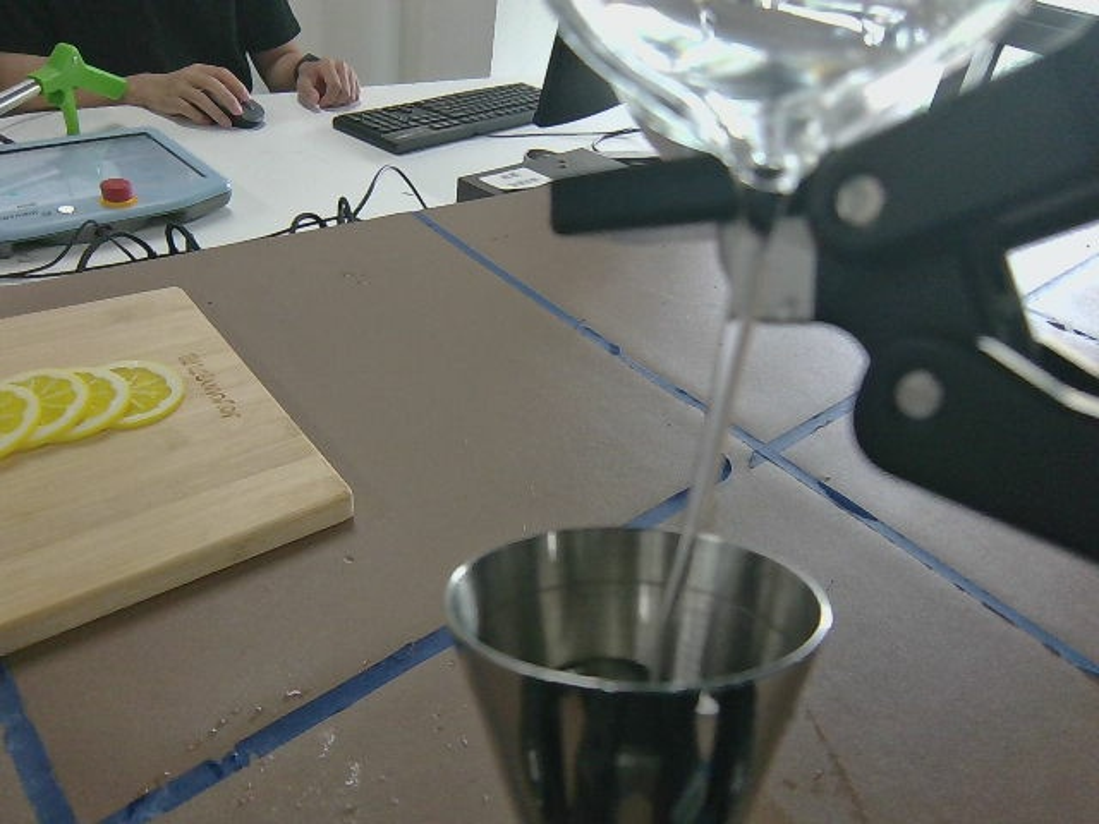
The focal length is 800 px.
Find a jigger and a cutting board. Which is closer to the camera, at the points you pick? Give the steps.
Jigger: at (601, 742), depth: about 17.1 cm
Cutting board: at (115, 515), depth: about 35.9 cm
Comparison: 17.1 < 35.9
Answer: jigger
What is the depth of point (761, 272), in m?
0.147
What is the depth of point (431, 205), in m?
1.001
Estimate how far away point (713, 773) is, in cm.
17.6
